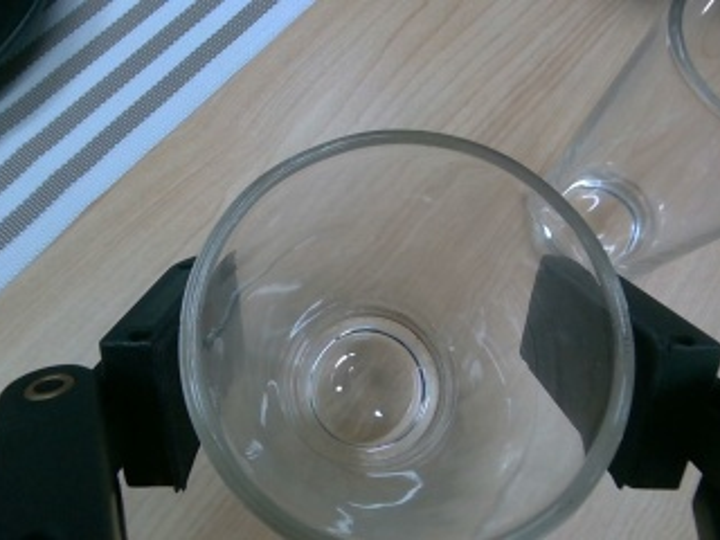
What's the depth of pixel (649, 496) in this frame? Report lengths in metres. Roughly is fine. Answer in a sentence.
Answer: In camera coordinates, pixel (649, 496) has a depth of 0.19 metres.
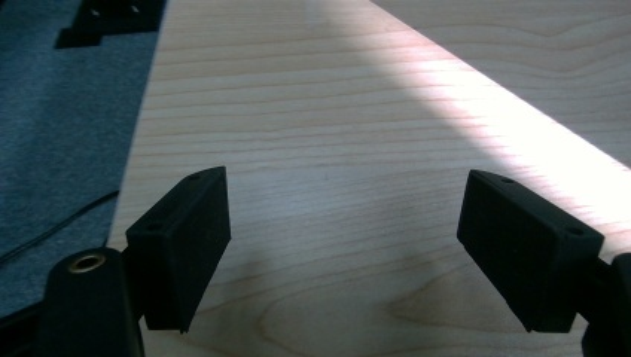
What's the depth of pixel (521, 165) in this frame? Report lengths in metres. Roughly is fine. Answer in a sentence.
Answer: In camera coordinates, pixel (521, 165) has a depth of 0.13 metres.
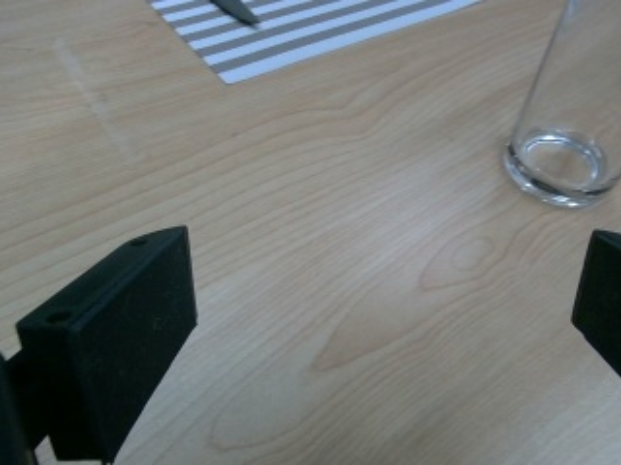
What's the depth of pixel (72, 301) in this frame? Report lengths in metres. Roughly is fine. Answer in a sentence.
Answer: In camera coordinates, pixel (72, 301) has a depth of 0.07 metres.
